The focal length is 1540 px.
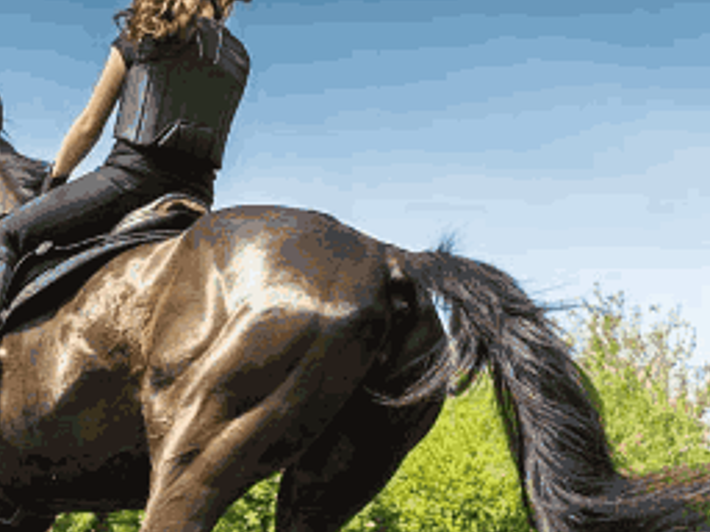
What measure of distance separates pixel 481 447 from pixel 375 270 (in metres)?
13.6

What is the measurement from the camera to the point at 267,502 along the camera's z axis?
16.4 m

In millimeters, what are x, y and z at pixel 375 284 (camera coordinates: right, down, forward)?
(75, 67, 5608)

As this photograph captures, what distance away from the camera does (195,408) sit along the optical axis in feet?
17.8

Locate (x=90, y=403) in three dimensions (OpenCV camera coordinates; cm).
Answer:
(-100, 52, 578)

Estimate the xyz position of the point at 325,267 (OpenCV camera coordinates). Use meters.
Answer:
(-0.10, 0.01, 5.53)

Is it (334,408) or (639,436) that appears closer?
(334,408)

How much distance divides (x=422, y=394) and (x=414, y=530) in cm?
1217

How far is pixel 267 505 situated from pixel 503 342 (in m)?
10.9

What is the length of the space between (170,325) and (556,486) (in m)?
1.57

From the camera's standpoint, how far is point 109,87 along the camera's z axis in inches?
247

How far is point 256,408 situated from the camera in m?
5.41

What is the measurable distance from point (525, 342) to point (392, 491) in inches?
487

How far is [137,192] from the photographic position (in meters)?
6.14

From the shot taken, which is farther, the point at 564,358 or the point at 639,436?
the point at 639,436

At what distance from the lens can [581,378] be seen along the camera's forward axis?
600cm

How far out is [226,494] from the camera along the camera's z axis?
541 cm

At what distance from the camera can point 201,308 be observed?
18.1ft

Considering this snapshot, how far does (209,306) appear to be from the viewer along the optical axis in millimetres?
5517

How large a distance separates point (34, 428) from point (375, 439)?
4.30 ft
